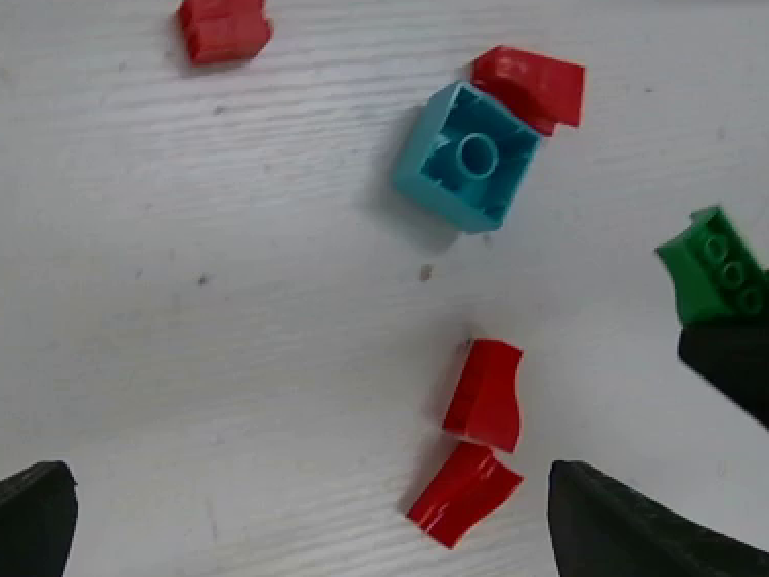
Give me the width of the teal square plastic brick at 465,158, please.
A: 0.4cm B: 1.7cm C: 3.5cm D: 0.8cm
C
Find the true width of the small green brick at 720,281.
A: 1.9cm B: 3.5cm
A
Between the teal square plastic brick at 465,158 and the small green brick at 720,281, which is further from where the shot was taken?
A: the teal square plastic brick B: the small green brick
A
